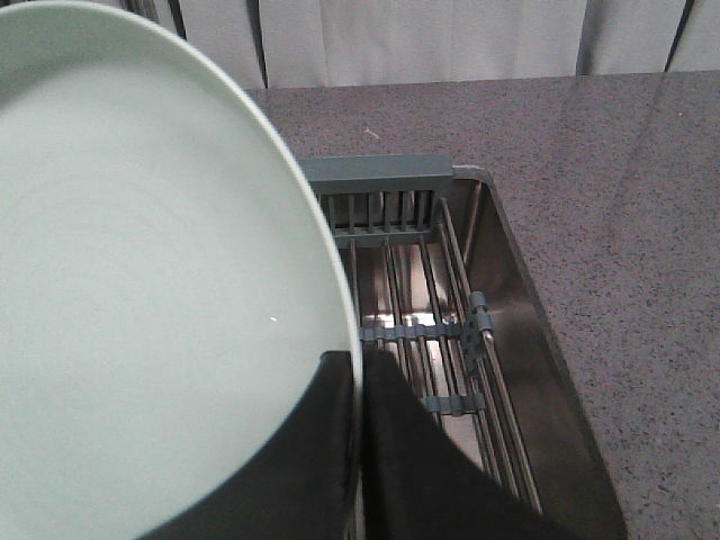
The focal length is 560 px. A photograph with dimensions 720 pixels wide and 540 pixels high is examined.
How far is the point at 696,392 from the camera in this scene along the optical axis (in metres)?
0.349

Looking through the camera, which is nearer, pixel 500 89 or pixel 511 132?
pixel 511 132

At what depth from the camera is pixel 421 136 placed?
1.900 ft

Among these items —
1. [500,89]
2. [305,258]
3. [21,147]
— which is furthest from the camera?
[500,89]

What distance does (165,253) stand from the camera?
15.6 cm

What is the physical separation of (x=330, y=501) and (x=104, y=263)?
12.2 cm

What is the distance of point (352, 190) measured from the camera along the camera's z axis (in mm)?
534

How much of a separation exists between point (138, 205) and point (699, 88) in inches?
26.78

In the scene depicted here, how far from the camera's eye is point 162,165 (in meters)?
0.155

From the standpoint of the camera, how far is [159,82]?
149 millimetres

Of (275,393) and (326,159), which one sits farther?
(326,159)

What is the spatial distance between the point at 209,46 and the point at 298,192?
557 millimetres

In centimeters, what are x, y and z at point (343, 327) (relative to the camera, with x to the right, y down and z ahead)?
(-0.4, 1.9, 13.9)

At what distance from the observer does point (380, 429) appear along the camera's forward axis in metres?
0.085

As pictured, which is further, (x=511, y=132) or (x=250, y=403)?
(x=511, y=132)

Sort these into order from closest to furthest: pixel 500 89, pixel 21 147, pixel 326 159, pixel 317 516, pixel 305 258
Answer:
pixel 317 516 < pixel 305 258 < pixel 21 147 < pixel 326 159 < pixel 500 89

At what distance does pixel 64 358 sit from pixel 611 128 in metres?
0.563

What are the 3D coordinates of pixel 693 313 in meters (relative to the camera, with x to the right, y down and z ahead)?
(0.234, 0.043, 0.396)

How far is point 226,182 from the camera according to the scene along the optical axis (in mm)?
149

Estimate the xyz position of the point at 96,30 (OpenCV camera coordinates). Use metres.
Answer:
(-0.067, -0.056, 0.142)

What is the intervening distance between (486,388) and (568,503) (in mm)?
92

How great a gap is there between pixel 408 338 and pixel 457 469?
0.416m

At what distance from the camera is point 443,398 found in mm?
432
